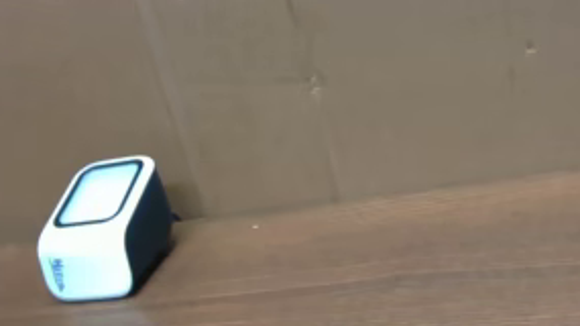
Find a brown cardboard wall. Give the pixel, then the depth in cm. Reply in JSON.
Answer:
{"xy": [495, 7], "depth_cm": 55.8}

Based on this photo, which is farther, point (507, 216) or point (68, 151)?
point (68, 151)

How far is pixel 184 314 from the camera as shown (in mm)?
521

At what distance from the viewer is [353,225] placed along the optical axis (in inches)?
23.41

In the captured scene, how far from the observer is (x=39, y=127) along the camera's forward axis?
2.372 ft

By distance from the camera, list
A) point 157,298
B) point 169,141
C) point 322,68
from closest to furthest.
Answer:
1. point 157,298
2. point 322,68
3. point 169,141

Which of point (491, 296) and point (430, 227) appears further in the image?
point (430, 227)

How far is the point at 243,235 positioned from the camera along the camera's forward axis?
2.094 feet

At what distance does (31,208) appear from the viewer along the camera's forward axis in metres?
0.77

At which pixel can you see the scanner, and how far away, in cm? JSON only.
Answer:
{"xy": [104, 231], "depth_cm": 56.8}

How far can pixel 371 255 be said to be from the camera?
20.93 inches

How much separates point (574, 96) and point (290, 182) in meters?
0.28

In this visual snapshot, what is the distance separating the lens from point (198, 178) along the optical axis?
694 millimetres

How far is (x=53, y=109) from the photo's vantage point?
0.71 meters

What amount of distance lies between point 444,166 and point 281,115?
6.39 inches

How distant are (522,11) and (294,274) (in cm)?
28.9

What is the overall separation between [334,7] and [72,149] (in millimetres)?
326

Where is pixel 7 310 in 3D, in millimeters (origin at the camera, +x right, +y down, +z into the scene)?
(-262, 138, 615)

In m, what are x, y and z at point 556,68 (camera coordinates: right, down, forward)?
(0.228, -0.080, 0.562)
